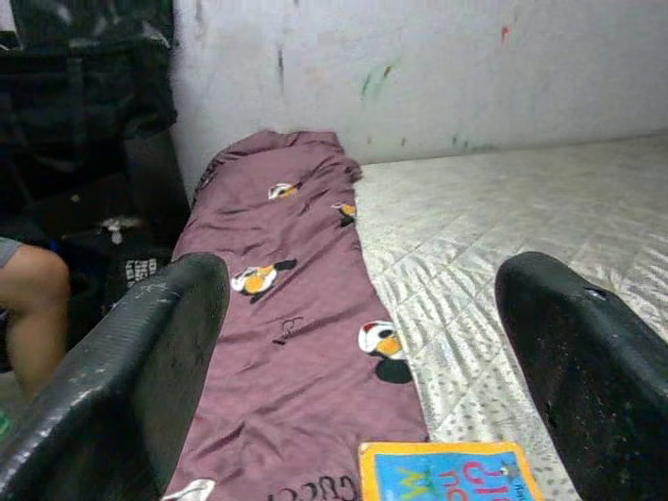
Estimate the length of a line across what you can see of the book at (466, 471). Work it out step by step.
True size ≈ 17.7 cm
Opposite edges: (360, 471), (531, 471)
Size in pixels = 531 − 360 = 171 px
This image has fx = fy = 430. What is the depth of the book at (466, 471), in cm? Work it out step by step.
Depth = focal length × true size ÷ size in pixels = 430 × 17.7 ÷ 171 = 44.5 cm
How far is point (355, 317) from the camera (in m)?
0.671
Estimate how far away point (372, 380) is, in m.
0.555
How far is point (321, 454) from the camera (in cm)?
44.4
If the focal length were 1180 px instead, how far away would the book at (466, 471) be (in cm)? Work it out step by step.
Depth = focal length × true size ÷ size in pixels = 1180 × 17.7 ÷ 171 = 122.1 cm
